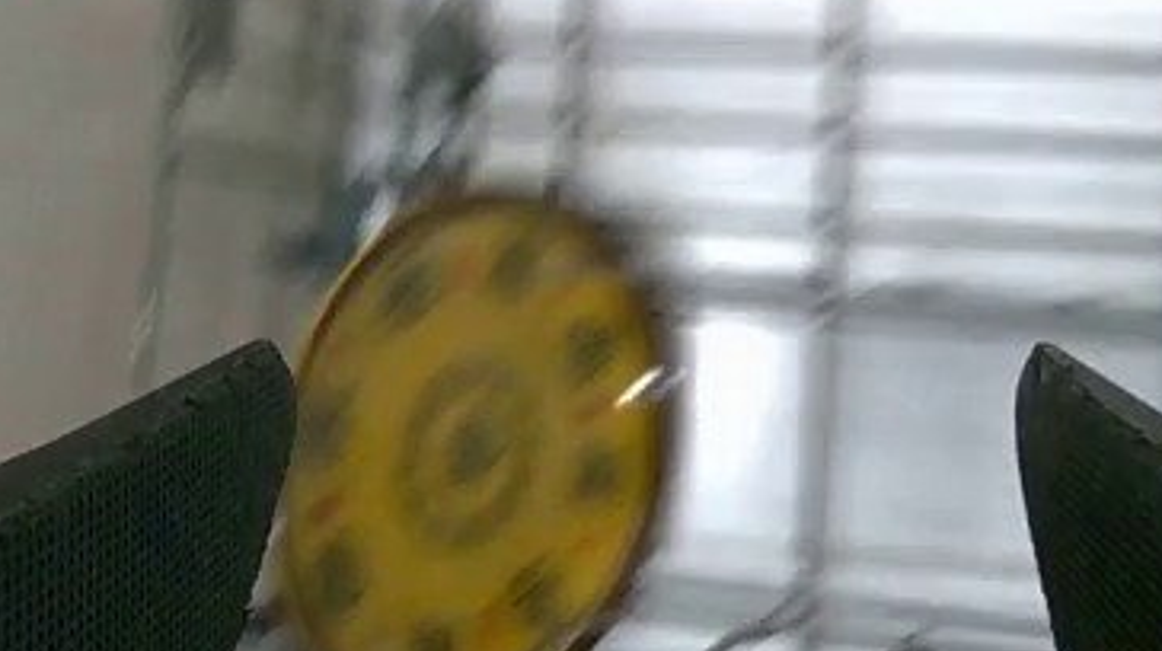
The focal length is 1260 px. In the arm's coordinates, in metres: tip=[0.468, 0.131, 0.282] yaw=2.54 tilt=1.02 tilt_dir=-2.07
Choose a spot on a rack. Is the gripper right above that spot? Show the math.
Rack: pixel (892, 186)
Spot straight below the gripper: (820, 380)
Error right in the image ≈ 0.023 m
Error up in the image ≈ 0.063 m
Image right, in the arm's axes = (cos(yaw), sin(yaw)) = (cos(2.54), sin(2.54)) = (-0.824, 0.566)
Image up, in the arm's axes = (-sin(yaw), cos(yaw)) = (-0.566, -0.824)
Move = error right × image right + error up × image up = 0.023 × (-0.824, 0.566) + 0.063 × (-0.566, -0.824) = (-0.055, -0.039) m
Target = tip + move = (0.468, 0.131) + (-0.055, -0.039) = (0.413, 0.092) m
Distance to move = √((-0.055)² + (-0.039)²) = 0.067 m
Lined up (within 0.02 m)? 0.067 ≥ 0.02, so no
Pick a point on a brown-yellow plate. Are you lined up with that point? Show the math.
Brown-yellow plate: pixel (486, 368)
Spot straight below the gripper: (820, 380)
Error right in the image ≈ -0.089 m
Error up in the image ≈ 0.003 m
Image right, in the arm's axes = (cos(yaw), sin(yaw)) = (cos(2.54), sin(2.54)) = (-0.824, 0.566)
Image up, in the arm's axes = (-sin(yaw), cos(yaw)) = (-0.566, -0.824)
Move = error right × image right + error up × image up = -0.089 × (-0.824, 0.566) + 0.003 × (-0.566, -0.824) = (0.072, -0.053) m
Target = tip + move = (0.468, 0.131) + (0.072, -0.053) = (0.540, 0.078) m
Distance to move = √(0.072² + (-0.053)²) = 0.089 m
Lined up (within 0.02 m)? 0.089 ≥ 0.02, so no
